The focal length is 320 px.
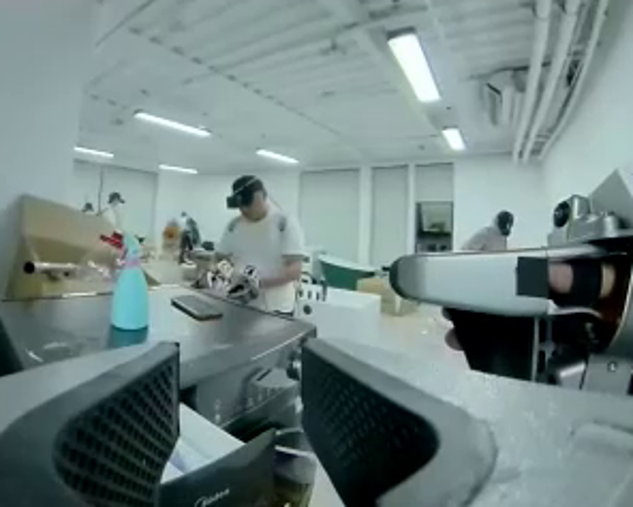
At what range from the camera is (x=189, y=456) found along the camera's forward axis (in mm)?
383

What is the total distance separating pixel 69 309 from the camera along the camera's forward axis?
63.8 centimetres

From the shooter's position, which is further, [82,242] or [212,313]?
[82,242]

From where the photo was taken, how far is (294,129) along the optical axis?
4799mm

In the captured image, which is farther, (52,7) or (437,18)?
(437,18)

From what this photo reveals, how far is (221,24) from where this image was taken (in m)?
2.073

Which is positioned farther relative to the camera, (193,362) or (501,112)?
(501,112)

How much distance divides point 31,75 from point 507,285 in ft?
6.579

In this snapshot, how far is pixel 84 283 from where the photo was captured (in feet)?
3.312

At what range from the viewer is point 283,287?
1.854m

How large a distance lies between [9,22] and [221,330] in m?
1.802

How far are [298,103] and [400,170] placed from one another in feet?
9.049

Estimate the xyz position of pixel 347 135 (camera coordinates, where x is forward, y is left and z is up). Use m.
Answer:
(5.067, -0.552, 1.891)

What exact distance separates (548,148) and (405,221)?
264.8 centimetres

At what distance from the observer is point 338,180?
19.937 feet

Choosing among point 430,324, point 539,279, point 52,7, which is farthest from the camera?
point 430,324

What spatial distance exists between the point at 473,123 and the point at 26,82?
201.94 inches

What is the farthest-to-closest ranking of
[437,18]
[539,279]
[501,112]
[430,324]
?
[430,324] → [501,112] → [437,18] → [539,279]

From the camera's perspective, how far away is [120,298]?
0.598 meters

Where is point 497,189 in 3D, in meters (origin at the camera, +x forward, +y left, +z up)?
(5.353, -3.155, 0.982)

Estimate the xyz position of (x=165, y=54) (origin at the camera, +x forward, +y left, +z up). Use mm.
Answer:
(2382, 1369, 1827)

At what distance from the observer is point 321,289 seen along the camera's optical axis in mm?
3611

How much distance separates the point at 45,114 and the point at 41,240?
2.350ft
